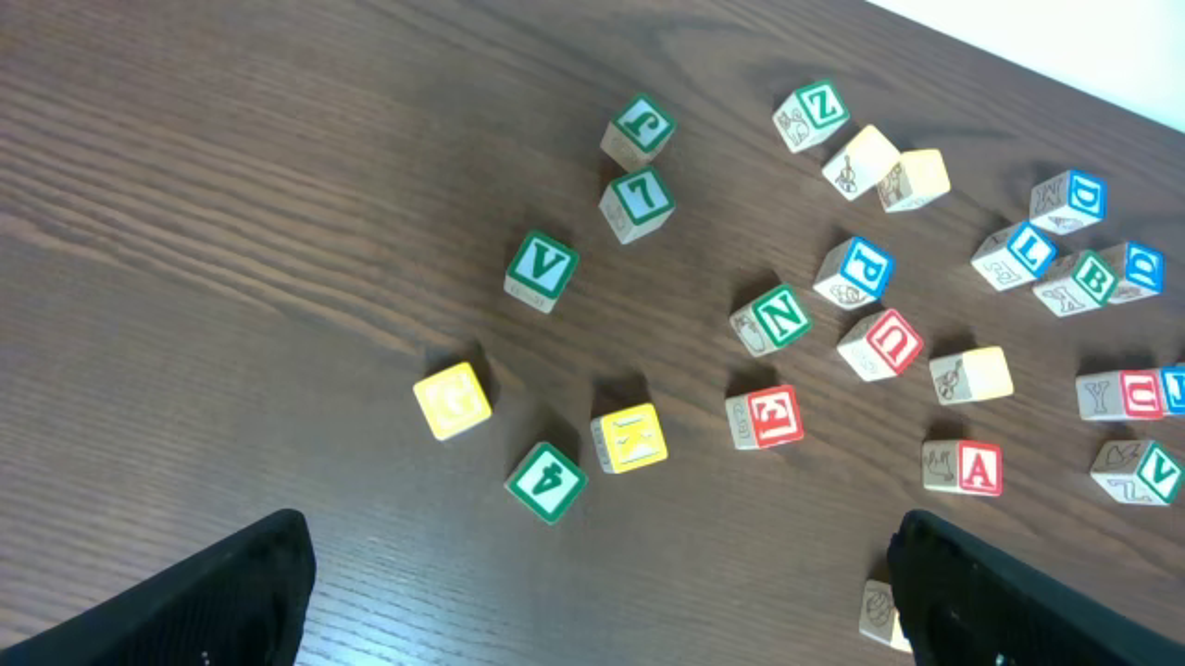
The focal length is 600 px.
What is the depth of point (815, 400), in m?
0.371
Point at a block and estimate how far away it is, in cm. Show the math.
Pixel: (545, 481)
Endpoints: (523, 461), (571, 502)
Span in the image = sqrt((571 - 523)^2 + (502 - 461)^2) = 63 px
Actual span ≈ 3.2 cm
Depth = focal length * actual span / span in the image = 600 * 3.2 / 63 = 30.5 cm
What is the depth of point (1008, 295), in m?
0.417
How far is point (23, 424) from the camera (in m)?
0.287
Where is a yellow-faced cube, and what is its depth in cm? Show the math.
Pixel: (450, 394)
Endpoints: (439, 372), (465, 429)
Span in the image = sqrt((465 - 439)^2 + (429 - 372)^2) = 63 px
Actual span ≈ 3.1 cm
Depth = focal length * actual span / span in the image = 600 * 3.1 / 63 = 29.5 cm
